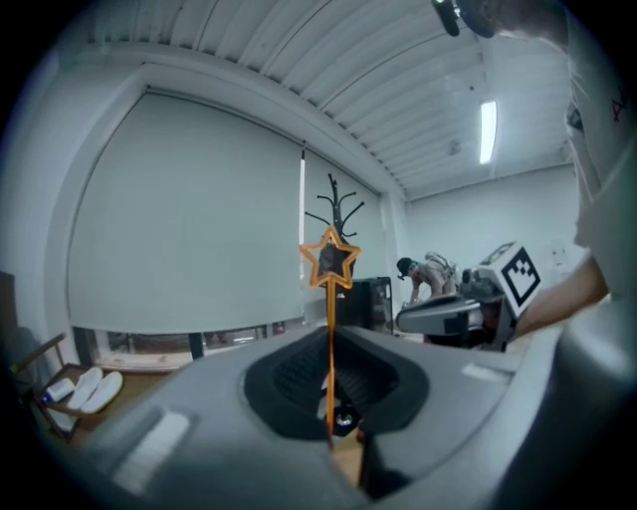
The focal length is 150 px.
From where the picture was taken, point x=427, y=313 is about 0.151 metres away.
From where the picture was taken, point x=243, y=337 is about 0.980 metres away.
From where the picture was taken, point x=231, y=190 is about 0.931 metres away.
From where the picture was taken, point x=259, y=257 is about 1.031 metres away.
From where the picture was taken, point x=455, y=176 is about 2.231 metres away.
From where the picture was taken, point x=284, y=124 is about 1.209 metres away.
